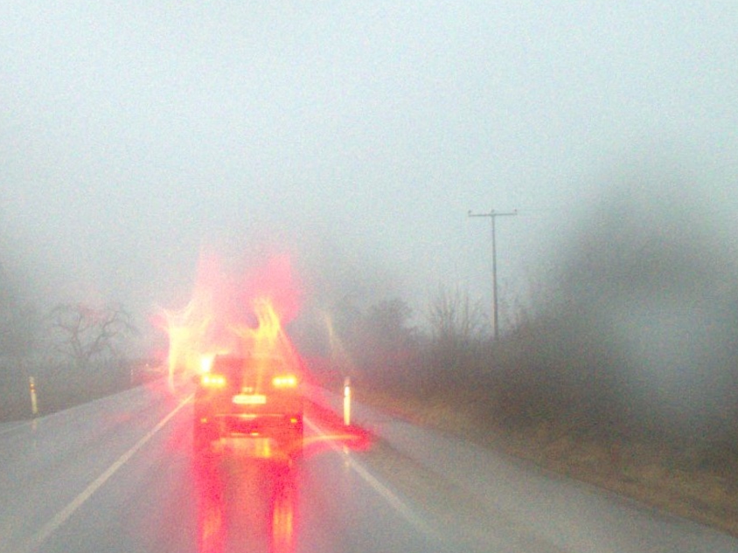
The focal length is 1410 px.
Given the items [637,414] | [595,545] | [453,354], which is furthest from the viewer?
[453,354]

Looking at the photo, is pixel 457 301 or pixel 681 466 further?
pixel 457 301

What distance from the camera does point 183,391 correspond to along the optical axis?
21235 mm

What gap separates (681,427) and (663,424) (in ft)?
0.98

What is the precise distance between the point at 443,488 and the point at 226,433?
169 inches

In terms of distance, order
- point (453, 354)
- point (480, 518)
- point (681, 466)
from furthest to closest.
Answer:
point (453, 354) → point (681, 466) → point (480, 518)

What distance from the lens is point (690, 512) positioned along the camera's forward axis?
16.2 meters

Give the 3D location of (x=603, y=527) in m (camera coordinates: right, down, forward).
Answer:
(2.32, 2.38, 14.12)

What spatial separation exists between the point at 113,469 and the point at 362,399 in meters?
14.1

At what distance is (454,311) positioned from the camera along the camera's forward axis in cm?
4446

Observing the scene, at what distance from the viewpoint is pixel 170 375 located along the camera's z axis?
21155 mm

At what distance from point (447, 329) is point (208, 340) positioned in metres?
23.8

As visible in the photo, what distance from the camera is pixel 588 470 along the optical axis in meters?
21.4

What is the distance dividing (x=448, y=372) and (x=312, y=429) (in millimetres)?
23027

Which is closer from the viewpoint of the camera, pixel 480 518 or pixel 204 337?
pixel 480 518

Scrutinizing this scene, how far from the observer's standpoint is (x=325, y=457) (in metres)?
21.2

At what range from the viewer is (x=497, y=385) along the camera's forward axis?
3519 cm

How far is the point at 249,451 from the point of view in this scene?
2120 centimetres

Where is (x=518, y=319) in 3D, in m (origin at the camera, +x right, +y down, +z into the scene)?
(3.53, 0.97, 33.85)

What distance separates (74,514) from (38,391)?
28.2m

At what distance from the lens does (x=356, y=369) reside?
32.5 m

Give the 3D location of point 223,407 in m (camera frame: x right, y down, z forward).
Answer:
(-2.20, 1.88, 21.16)
